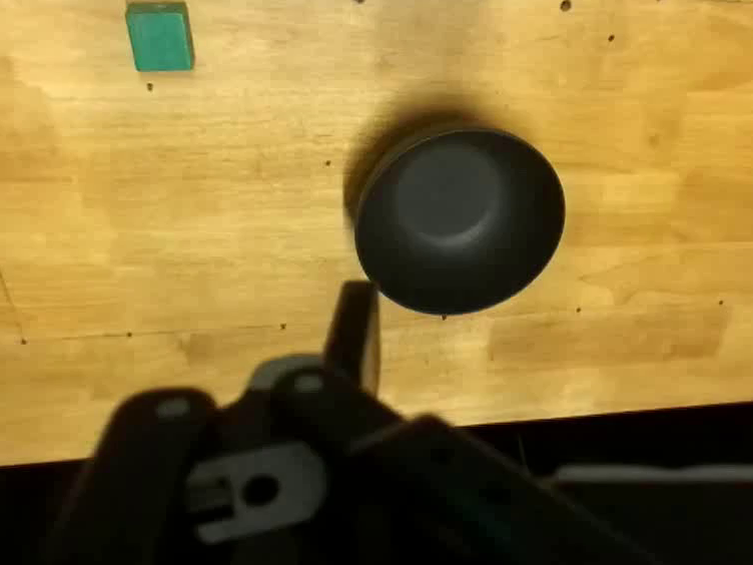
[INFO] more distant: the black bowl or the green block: The black bowl.
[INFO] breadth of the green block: 3.6 cm.
